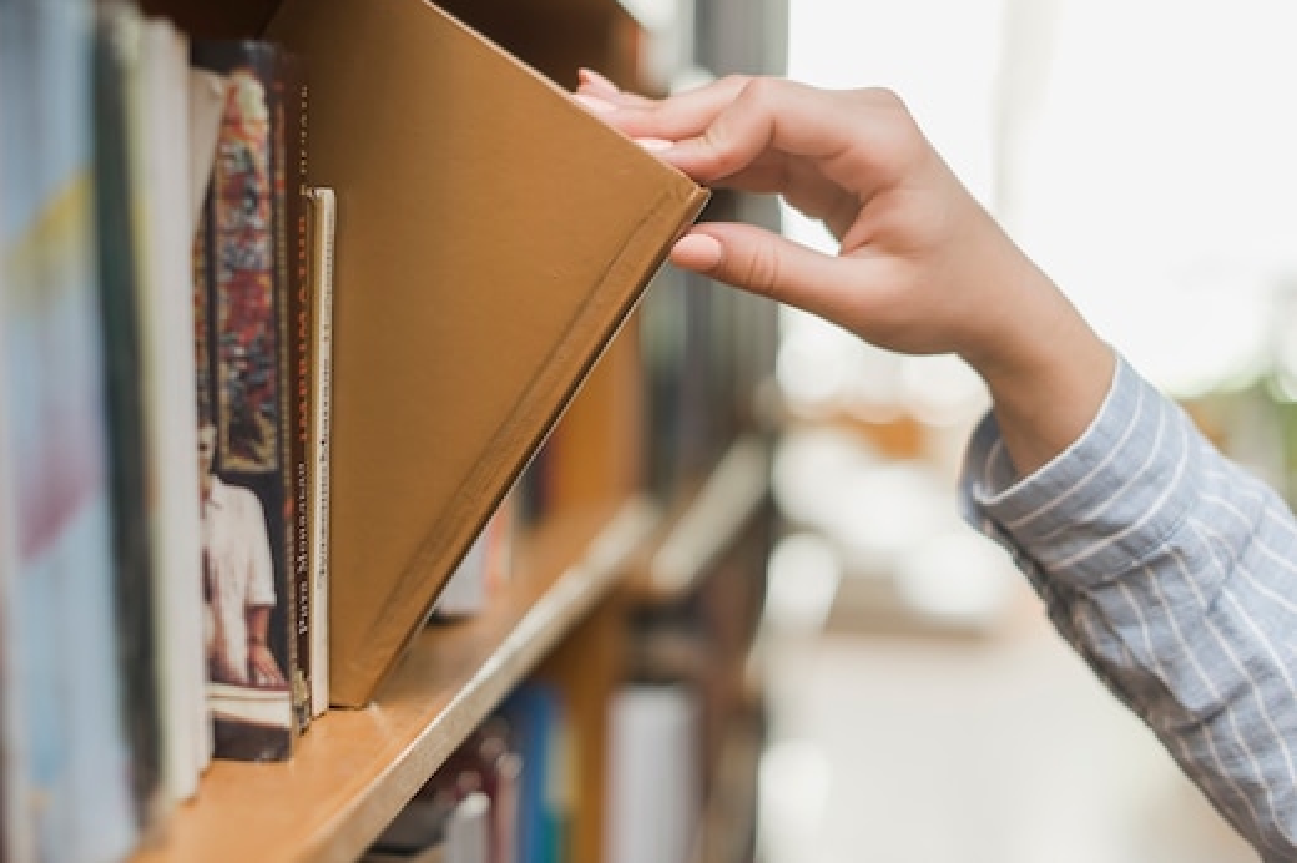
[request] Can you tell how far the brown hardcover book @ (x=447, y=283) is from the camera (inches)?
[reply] 30.7
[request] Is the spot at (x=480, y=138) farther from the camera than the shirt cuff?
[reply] No
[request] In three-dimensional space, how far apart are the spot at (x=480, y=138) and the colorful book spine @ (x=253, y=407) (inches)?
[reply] 4.8
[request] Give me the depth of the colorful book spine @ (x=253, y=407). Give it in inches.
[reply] 27.7
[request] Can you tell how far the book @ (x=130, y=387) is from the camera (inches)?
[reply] 24.0
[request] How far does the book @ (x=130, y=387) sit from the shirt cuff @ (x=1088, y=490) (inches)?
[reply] 17.5
